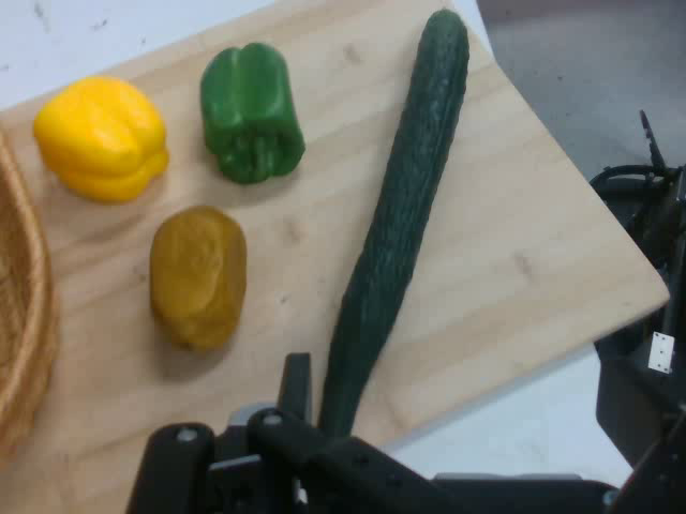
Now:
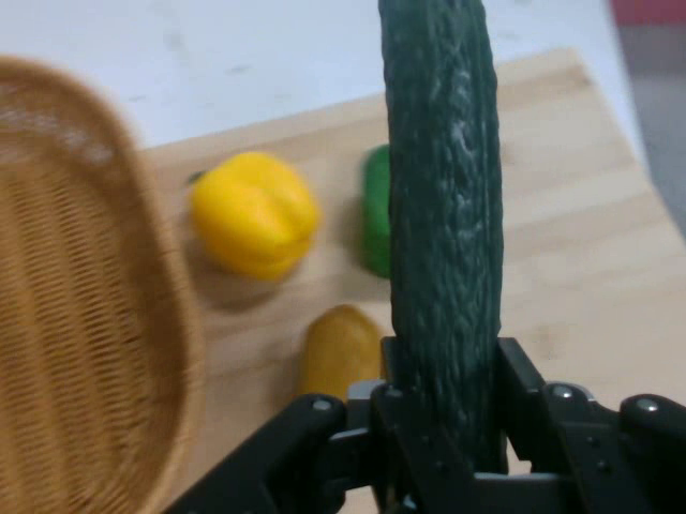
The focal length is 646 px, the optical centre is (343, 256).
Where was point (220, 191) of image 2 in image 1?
[58, 114]
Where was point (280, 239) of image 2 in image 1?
[124, 152]
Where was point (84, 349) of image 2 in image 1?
out of view
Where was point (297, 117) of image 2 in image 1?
[151, 53]
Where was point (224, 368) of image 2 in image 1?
[97, 292]
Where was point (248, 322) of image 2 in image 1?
[117, 246]
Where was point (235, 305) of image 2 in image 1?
[103, 233]
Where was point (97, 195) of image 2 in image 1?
out of view
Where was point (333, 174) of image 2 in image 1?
[191, 98]
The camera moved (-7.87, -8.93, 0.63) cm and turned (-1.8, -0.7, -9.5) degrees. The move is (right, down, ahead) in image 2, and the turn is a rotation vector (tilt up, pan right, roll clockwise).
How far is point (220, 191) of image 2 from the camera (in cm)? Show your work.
Same point in image 1: (58, 114)
Lens distortion: small
Corrected for the turn = (58, 114) rotated by (1.8, 0.7, 9.5) degrees = (94, 49)
Disparity in y = 49 - 191 = -142 px
Pixels from centre = 49 - 256 = -207 px
Depth = (focal length * move down - pixels from centre * move ahead) / disparity = (646 * (-8.93) - (-207) * 0.63) / (-142) = (-5768.78 - (-130.41)) / (-142) = -5638.37 / (-142) = 39.7 cm
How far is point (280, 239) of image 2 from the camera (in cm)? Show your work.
Same point in image 1: (124, 152)
Lens distortion: small
Corrected for the turn = (124, 152) rotated by (1.8, 0.7, 9.5) degrees = (153, 97)
Disparity in y = 97 - 239 = -142 px
Pixels from centre = 97 - 256 = -159 px
Depth = (focal length * move down - pixels from centre * move ahead) / disparity = (646 * (-8.93) - (-159) * 0.63) / (-142) = (-5768.78 - (-100.17)) / (-142) = -5668.61 / (-142) = 39.9 cm
